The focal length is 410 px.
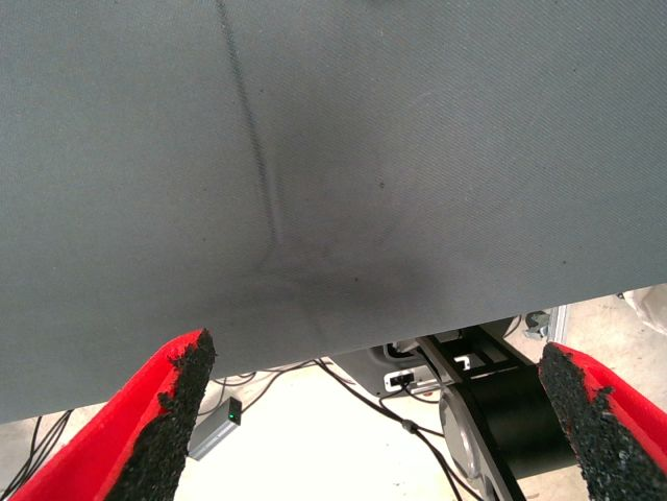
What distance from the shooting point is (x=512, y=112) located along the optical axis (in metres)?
0.156

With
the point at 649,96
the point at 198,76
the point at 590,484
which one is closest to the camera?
the point at 590,484

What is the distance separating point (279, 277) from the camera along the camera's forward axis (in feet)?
0.564

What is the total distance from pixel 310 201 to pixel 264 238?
2.4 cm

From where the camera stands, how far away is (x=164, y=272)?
6.45 inches

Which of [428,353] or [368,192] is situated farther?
[428,353]

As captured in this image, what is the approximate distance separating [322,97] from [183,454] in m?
0.117

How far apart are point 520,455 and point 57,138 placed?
0.483m

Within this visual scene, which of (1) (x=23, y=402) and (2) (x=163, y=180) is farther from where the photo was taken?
(1) (x=23, y=402)

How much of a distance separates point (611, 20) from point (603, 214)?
7.8cm

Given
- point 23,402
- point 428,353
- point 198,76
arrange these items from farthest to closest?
point 428,353 > point 23,402 > point 198,76

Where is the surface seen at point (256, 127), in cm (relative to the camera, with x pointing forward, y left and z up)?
(14.5, 3.0, 4.5)

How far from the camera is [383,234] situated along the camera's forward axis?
17.0 cm

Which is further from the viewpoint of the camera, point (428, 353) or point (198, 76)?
point (428, 353)

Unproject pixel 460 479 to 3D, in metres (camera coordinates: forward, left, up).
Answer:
(0.534, -0.159, -0.298)

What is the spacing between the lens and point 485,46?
0.472ft

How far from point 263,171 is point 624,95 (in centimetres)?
14.5

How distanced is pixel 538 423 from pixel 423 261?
363 millimetres

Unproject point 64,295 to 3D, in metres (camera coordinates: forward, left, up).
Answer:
(0.162, 0.112, -0.017)

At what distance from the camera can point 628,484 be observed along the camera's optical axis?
68 mm

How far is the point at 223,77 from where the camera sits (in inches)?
5.37

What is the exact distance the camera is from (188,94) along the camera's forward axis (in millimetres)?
137

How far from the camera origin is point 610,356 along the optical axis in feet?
3.805
